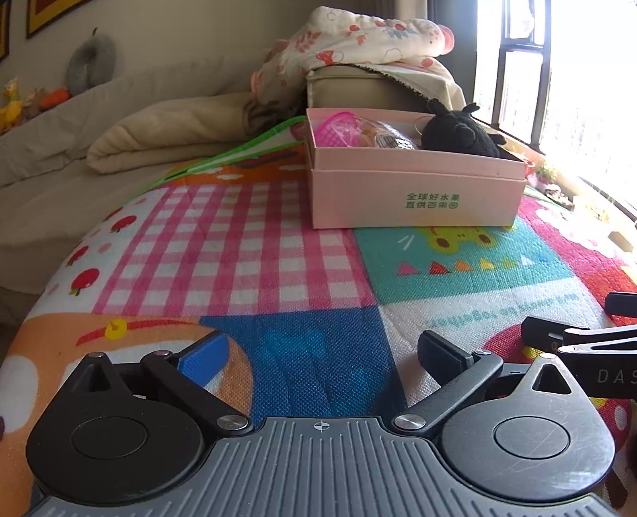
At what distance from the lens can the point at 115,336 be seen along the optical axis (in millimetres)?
148

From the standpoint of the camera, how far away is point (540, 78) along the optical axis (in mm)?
1668

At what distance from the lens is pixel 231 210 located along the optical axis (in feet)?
0.888

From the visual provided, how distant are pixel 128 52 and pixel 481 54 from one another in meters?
3.388

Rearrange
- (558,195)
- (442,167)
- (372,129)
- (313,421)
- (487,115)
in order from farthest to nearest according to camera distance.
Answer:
(487,115) → (558,195) → (372,129) → (442,167) → (313,421)

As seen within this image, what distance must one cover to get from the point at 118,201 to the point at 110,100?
2.290 ft

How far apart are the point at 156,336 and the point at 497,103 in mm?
3429

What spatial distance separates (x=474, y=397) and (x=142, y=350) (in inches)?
6.33

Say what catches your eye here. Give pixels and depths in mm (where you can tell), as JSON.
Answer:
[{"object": "beige sofa", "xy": [58, 166]}, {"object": "folded blanket", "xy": [159, 134], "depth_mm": 556}, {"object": "pink cardboard box", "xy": [416, 198], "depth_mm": 227}, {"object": "wrapped pastry", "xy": [390, 138], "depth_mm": 233}, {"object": "black plush toy", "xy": [457, 134], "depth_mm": 233}, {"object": "floral quilt", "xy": [360, 41], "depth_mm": 410}]

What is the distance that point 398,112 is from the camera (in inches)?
13.74

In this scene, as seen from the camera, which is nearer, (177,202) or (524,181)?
(524,181)

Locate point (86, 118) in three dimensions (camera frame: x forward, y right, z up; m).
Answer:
(0.819, -0.911, 0.555)

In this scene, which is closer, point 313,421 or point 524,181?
point 313,421

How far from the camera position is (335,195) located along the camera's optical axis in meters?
0.222

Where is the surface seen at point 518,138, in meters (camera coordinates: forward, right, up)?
(2.216, 1.885, 1.144)

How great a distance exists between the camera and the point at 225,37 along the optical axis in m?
0.917

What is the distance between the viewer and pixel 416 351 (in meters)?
0.147

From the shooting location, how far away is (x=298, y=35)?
45.1 cm
